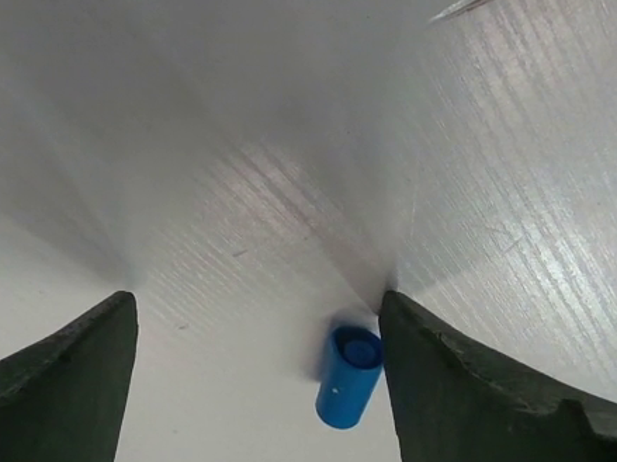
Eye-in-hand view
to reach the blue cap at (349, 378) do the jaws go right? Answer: Yes
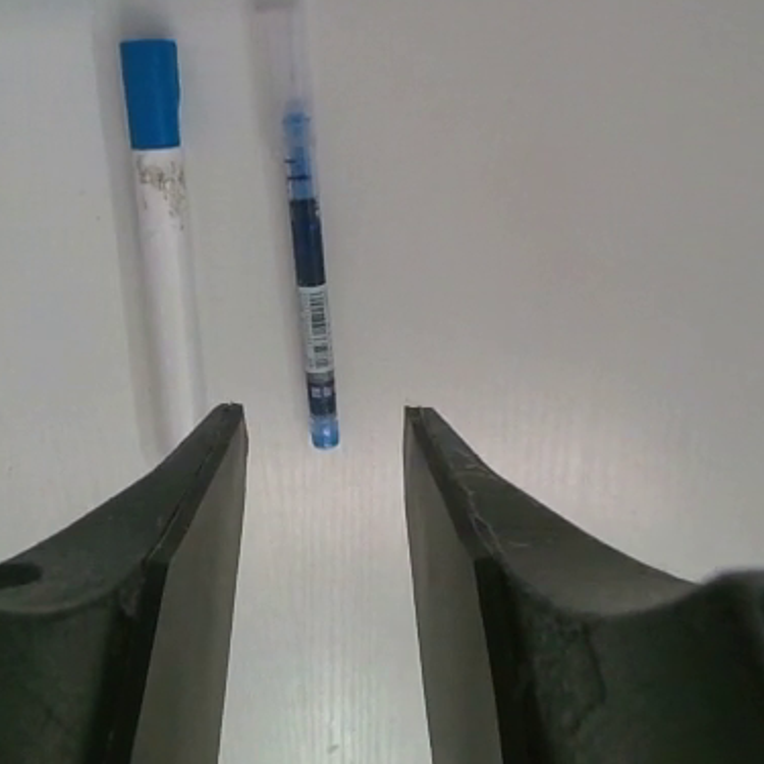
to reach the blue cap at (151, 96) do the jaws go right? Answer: No
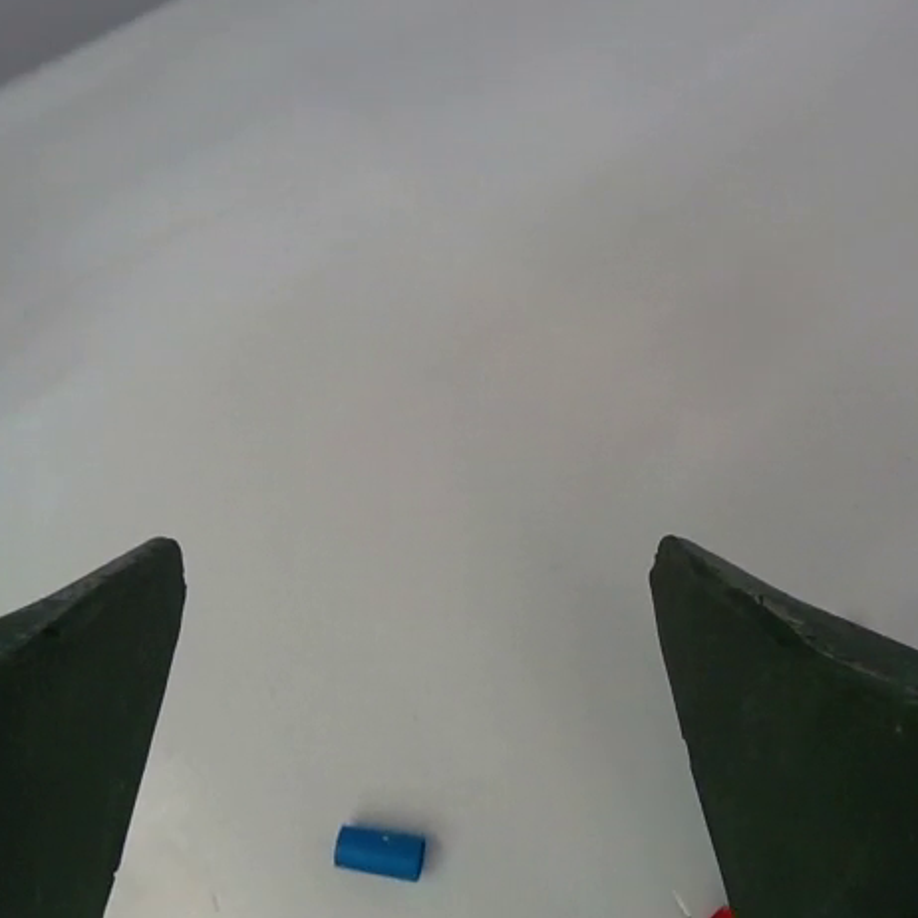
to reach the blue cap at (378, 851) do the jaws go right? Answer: No
